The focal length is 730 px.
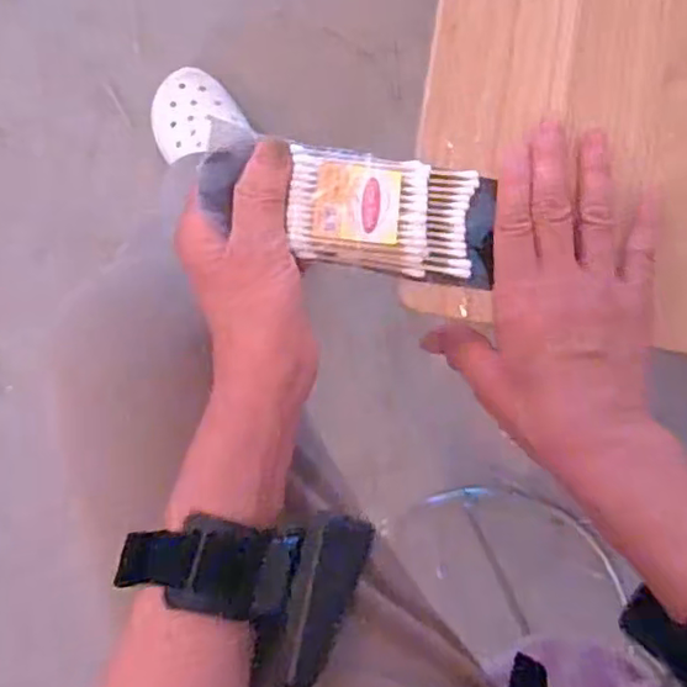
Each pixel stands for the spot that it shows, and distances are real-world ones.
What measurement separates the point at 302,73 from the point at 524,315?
0.652 meters

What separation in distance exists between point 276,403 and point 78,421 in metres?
0.754

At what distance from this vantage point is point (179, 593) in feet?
1.072

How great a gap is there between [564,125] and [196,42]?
68.8 centimetres

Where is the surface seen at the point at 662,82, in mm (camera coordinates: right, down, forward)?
(182, -148, 380)

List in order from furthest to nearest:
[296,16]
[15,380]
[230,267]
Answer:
1. [15,380]
2. [296,16]
3. [230,267]

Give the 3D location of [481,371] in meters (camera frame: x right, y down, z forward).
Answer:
(0.073, 0.013, 0.381)

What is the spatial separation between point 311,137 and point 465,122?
52.1 centimetres

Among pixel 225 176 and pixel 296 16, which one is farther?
pixel 296 16

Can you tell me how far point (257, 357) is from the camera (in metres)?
0.351

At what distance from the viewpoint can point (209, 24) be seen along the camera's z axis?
925 millimetres

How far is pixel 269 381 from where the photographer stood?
35.2 cm

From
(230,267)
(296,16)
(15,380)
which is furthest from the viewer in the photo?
(15,380)

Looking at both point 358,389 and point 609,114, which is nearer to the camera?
point 609,114

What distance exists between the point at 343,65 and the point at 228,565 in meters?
0.721

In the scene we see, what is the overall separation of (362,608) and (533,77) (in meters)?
0.309

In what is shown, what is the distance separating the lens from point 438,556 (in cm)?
91.3

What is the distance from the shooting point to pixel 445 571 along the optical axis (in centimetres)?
90.8

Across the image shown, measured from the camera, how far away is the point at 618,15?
1.245 feet

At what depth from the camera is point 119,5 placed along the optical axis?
0.924 metres

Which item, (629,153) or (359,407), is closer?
(629,153)

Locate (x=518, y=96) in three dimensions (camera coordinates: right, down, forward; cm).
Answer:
(9.8, -13.8, 38.2)

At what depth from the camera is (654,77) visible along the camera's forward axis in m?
0.380
